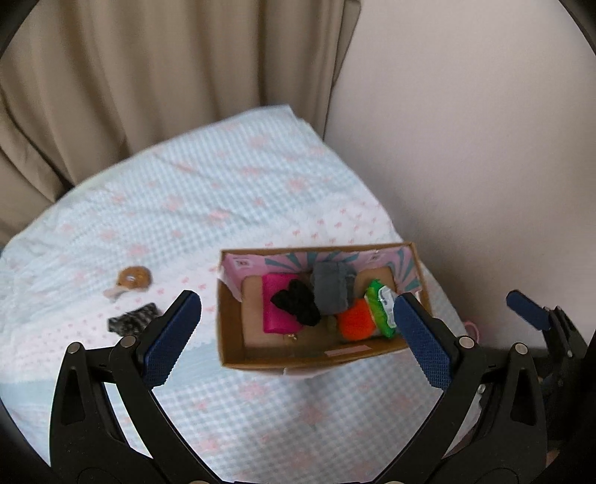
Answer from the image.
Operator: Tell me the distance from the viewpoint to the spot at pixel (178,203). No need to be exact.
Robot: 0.49 meters
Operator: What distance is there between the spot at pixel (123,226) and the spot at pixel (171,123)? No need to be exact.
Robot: 0.32 meters
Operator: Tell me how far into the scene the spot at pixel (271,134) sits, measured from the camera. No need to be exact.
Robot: 0.60 meters
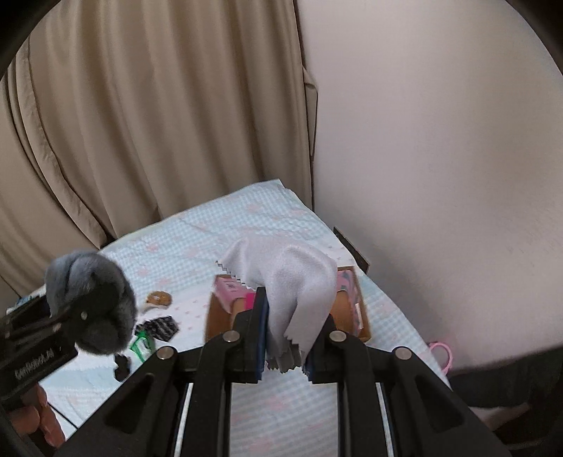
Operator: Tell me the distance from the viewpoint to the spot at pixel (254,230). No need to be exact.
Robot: 0.70 meters
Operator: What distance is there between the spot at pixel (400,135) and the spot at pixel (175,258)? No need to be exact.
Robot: 0.74 meters
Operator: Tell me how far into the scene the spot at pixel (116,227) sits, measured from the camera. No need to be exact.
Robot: 0.74 meters
